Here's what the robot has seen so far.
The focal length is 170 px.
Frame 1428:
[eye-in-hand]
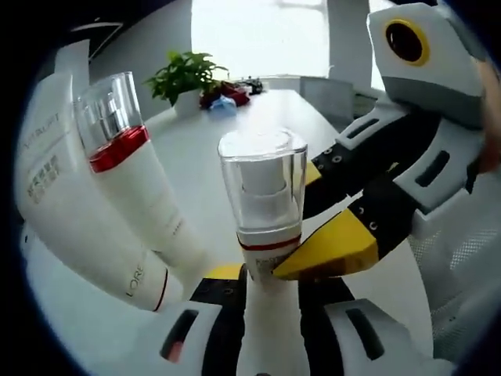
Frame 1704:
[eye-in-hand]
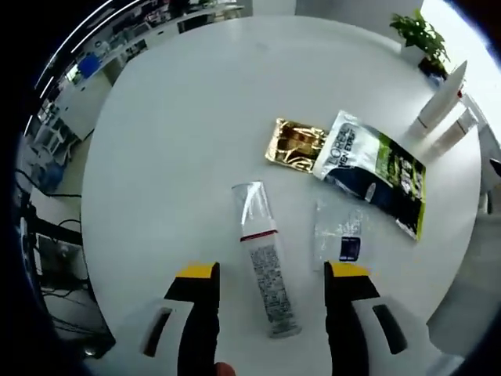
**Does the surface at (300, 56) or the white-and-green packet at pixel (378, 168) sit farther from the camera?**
surface at (300, 56)

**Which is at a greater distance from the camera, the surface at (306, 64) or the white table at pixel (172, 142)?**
surface at (306, 64)

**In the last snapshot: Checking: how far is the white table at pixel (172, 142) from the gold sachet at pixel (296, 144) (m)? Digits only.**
0.145

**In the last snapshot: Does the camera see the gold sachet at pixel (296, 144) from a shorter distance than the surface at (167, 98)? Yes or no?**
yes

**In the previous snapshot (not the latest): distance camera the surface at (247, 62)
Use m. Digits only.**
1.556

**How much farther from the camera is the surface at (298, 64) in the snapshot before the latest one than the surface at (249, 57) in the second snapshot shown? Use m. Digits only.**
1.299

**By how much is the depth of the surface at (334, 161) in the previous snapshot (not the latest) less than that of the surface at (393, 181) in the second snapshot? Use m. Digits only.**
0.065

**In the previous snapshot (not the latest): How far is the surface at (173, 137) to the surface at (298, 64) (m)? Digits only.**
1.897

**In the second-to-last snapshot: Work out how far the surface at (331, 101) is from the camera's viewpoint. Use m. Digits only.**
1.126

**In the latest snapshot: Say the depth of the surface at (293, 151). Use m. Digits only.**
0.162

